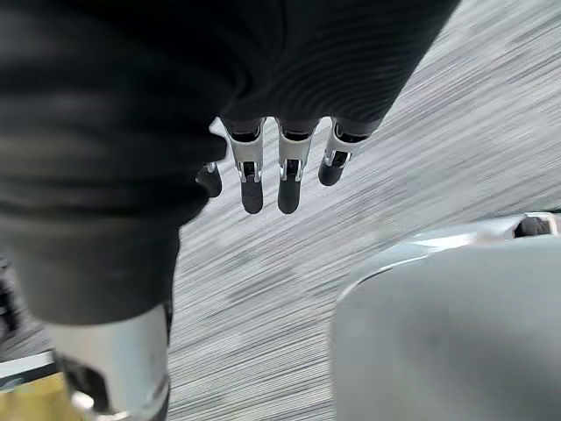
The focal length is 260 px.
camera range to the point at (337, 290) (cm):
53.7
depth reading for the point at (253, 239) (cm):
63.0
3D distance between the point at (337, 290) and the point at (258, 166) (cm):
45.4
the point at (275, 273) camera range (cm):
59.8
spatial distance the point at (305, 397) to the point at (482, 359) (cm):
46.3
sensor-to-point at (258, 166) distance (cm):
14.1
the point at (451, 21) depth estimate (cm):
50.6
the point at (305, 397) distance from viewpoint (cm):
54.3
